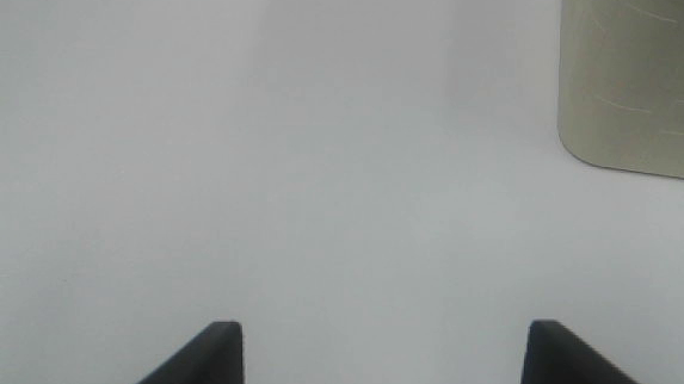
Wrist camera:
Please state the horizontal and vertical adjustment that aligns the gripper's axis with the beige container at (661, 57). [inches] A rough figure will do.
6 in right; 1 in up
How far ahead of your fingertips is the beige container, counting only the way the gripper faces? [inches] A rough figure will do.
Approximately 9 in
